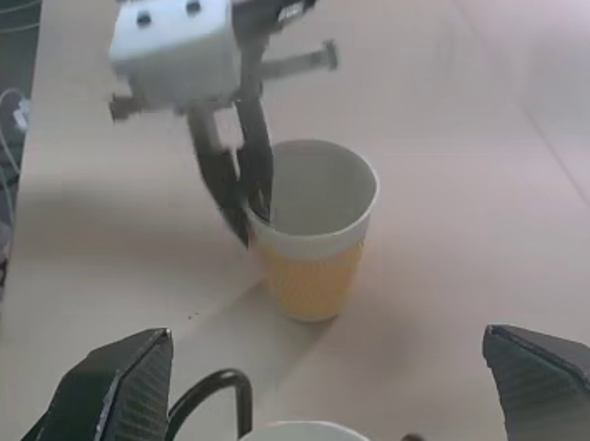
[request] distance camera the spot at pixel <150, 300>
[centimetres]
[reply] Depth: 39.3 centimetres.
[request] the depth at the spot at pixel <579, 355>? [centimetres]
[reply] Roughly 8.2 centimetres from the viewpoint.
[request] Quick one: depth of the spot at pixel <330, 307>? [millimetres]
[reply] 378 millimetres or so.
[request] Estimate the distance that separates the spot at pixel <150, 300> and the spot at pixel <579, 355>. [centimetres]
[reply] Just about 33.5 centimetres.
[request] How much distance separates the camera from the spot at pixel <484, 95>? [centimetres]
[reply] I'd say 56.3 centimetres.
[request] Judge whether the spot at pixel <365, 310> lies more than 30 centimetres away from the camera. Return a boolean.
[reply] true
